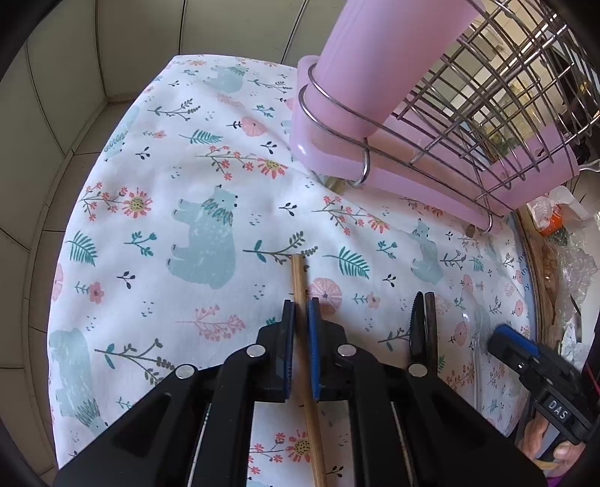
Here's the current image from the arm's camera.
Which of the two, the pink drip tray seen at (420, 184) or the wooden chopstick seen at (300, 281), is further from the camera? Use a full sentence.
Of the pair the pink drip tray seen at (420, 184) and the wooden chopstick seen at (300, 281), the one farther out is the pink drip tray.
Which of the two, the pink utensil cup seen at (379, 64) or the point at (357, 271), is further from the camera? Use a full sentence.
Of the pair the pink utensil cup seen at (379, 64) and the point at (357, 271), the one farther out is the point at (357, 271).
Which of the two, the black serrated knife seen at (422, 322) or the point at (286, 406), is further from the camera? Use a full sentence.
Of the pair the black serrated knife seen at (422, 322) and the point at (286, 406), the one farther out is the black serrated knife seen at (422, 322).
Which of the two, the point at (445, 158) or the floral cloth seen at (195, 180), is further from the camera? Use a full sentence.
Of the pair the point at (445, 158) and the floral cloth seen at (195, 180), the one farther out is the point at (445, 158).
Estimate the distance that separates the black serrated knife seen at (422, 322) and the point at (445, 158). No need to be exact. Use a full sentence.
The straight-line distance between the black serrated knife seen at (422, 322) and the point at (445, 158) is 155mm.
